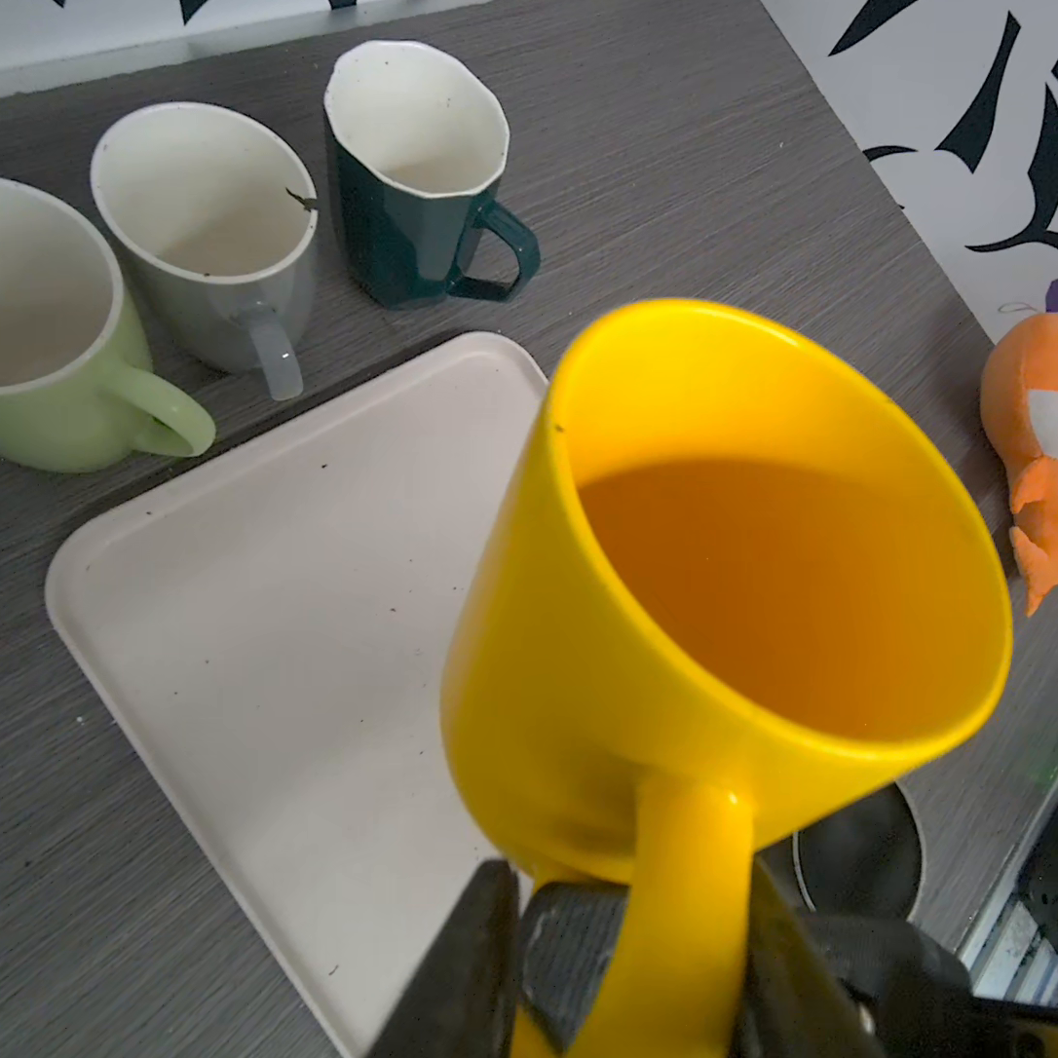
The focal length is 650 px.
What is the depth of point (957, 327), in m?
0.609
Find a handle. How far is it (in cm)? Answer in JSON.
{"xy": [699, 932], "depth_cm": 6.8}
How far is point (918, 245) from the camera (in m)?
0.621
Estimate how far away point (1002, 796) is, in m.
0.474
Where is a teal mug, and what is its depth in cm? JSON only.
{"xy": [412, 117], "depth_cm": 33.9}
